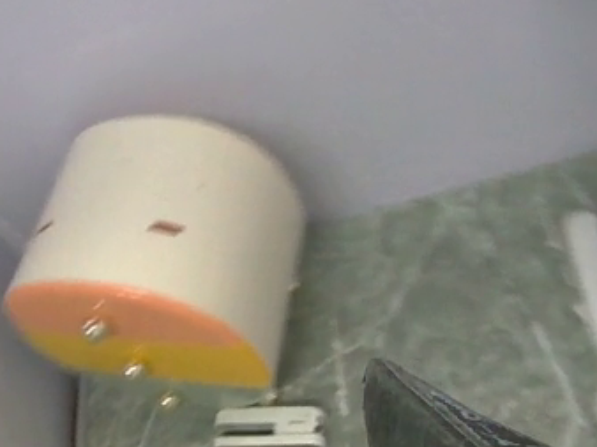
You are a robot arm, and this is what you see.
| distance from camera to pixel (50,269) | 51.0 centimetres. |
| farther target (pixel (541,186), pixel (219,246)) | Pixel (541,186). |
| distance from camera to pixel (191,389) | 62.9 centimetres. |
| pixel (94,285) distance to camera | 49.1 centimetres. |
| lens-to-pixel (578,103) distance | 70.1 centimetres. |
| pixel (113,87) distance to camera | 59.4 centimetres. |
